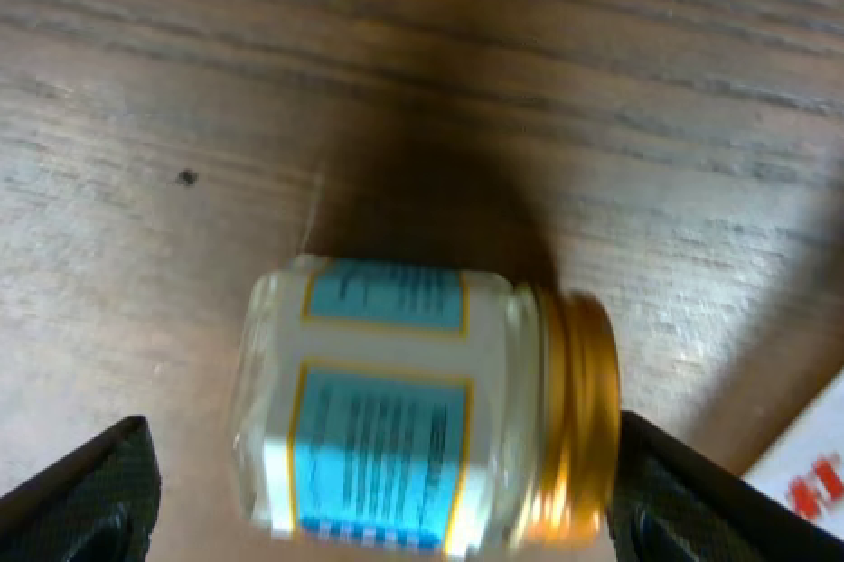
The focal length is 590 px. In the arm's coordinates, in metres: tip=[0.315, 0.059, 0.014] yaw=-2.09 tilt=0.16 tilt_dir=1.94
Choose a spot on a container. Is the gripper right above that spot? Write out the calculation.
Container: pixel (425, 405)
Going straight down, the gripper lands at: (379, 445)
Gap right in the picture ≈ 0.007 m
Gap up in the picture ≈ 0.019 m
Picture right, in the arm's axes = (cos(yaw), sin(yaw)) = (cos(-2.09), sin(-2.09)) = (-0.496, -0.868)
Picture up, in the arm's axes = (-sin(yaw), cos(yaw)) = (0.868, -0.496)
Move = gap right × picture right + gap up × picture up = 0.007 × (-0.496, -0.868) + 0.019 × (0.868, -0.496) = (0.013, -0.015) m
New position = tip + move = (0.315, 0.059) + (0.013, -0.015) = (0.328, 0.044) m
Distance to move = √(0.013² + (-0.015)²) = 0.01985 m
Lined up (within 0.02 m)? 0.01985 < 0.02, so yes
